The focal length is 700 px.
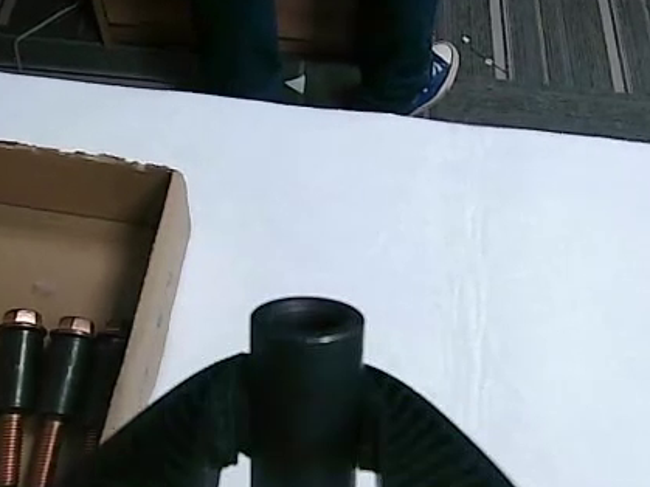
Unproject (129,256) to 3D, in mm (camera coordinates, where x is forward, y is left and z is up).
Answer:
(340, 95, -6)

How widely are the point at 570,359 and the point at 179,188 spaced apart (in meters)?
0.200

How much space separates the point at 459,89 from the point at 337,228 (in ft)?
3.232

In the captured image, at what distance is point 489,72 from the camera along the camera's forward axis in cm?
130.5

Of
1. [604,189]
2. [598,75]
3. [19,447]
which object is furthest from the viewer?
[598,75]

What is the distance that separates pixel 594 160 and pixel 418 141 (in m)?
0.099

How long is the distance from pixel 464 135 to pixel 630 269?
0.113 m

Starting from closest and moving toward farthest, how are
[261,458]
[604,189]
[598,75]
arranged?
[261,458] → [604,189] → [598,75]

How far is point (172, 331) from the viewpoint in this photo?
1.061 feet

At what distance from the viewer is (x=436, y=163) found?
0.383 m

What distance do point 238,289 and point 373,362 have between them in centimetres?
7.4

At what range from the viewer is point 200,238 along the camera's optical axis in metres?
0.349

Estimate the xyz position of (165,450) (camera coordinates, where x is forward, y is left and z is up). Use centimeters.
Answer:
(10.7, 2.5, -3.2)

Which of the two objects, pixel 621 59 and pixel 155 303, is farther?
pixel 621 59

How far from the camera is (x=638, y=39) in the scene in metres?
1.377

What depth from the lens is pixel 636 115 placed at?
50.22 inches

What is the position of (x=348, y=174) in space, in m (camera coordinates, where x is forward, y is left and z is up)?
(0.375, -0.012, 0.037)

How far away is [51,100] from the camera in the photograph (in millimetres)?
382

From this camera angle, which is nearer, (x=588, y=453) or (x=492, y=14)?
(x=588, y=453)

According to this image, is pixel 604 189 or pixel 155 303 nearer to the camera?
pixel 155 303

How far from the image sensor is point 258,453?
0.130 meters

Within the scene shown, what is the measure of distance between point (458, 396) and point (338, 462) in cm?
20.0

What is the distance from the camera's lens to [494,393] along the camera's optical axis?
0.320 metres
